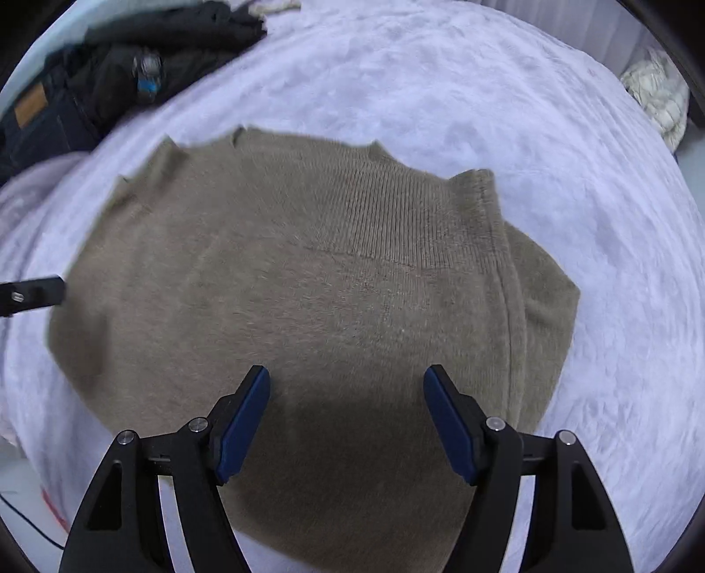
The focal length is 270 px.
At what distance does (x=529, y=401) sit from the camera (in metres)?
0.131

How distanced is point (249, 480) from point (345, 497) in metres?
0.056

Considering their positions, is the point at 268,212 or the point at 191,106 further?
the point at 191,106

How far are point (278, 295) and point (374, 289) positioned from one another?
58 mm

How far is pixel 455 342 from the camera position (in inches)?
5.69

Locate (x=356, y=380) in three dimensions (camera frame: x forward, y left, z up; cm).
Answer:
(14.2, -0.3, -4.5)

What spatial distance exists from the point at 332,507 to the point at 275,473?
3.8 cm

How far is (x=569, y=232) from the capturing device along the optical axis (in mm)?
165

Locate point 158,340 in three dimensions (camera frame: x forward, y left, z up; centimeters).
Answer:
(15.6, 13.6, -3.0)

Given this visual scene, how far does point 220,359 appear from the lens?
148mm

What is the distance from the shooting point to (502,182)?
18.5 centimetres

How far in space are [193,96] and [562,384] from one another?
548 millimetres

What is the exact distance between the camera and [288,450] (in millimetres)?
131

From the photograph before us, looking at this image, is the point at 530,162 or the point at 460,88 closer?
the point at 530,162

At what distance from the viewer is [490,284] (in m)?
0.153

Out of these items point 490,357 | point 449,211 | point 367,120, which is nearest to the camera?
point 490,357

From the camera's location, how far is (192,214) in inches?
7.45
